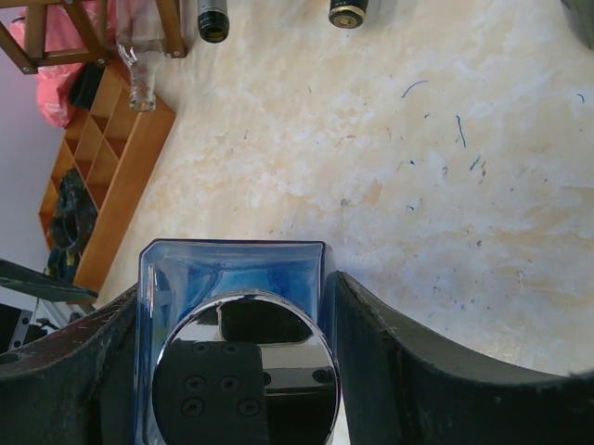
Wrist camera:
Is the surface at (575, 158) or the surface at (273, 344) the nearer one?
Answer: surface at (273, 344)
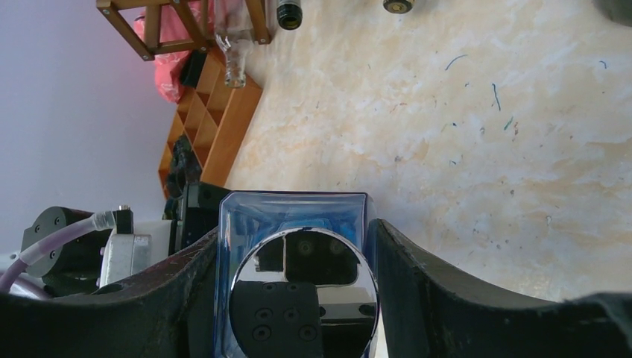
Is the surface at (7, 188) or the surface at (146, 340) the nearer one?
Answer: surface at (146, 340)
